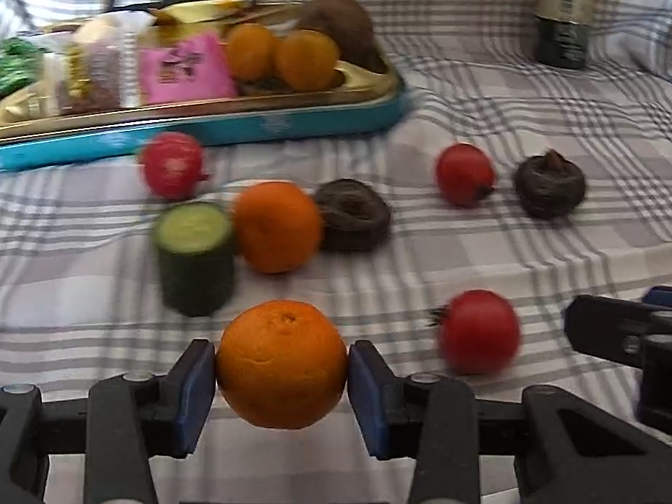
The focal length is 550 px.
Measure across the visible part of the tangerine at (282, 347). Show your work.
True size ≈ 3.4 cm
Edges: (282, 300), (282, 429)
Size in the image = 429 - 300 = 129 px
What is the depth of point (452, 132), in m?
0.336
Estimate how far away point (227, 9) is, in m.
0.399
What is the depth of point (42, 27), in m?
0.454
